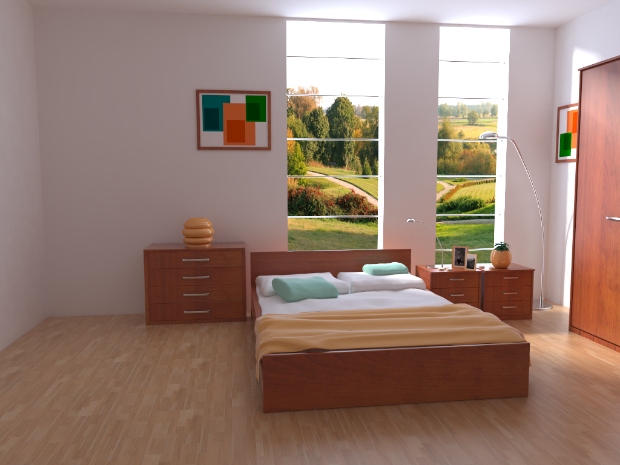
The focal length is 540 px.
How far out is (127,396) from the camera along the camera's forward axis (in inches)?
115

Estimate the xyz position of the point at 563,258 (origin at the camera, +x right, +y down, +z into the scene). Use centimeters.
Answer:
(236, 25, 500)

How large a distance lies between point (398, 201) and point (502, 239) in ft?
3.66

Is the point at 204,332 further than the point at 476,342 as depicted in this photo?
Yes

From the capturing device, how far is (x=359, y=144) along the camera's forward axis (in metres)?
6.99

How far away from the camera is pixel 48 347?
3782 millimetres

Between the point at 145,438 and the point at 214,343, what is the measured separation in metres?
1.43

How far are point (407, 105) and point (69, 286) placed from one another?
340 centimetres

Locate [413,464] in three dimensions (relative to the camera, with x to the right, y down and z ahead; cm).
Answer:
(42, 95, 220)

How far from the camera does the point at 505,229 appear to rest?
5.16m

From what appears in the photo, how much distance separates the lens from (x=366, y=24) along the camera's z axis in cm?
483

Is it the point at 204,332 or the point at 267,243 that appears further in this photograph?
the point at 267,243

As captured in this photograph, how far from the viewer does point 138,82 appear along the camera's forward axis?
15.0 feet

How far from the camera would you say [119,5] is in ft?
14.4

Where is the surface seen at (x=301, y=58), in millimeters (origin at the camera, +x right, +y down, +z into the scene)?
(-103, -2203, 6796)

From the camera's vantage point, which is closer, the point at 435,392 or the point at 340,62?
the point at 435,392

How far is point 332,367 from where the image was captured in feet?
8.94

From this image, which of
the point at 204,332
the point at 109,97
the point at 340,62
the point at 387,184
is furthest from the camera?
the point at 340,62

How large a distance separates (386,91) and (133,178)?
7.80 feet

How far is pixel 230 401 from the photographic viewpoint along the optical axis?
2.85 metres

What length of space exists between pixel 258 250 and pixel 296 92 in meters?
2.78

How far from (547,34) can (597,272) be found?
246 centimetres

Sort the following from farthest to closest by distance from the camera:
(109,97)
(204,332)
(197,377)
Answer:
(109,97), (204,332), (197,377)
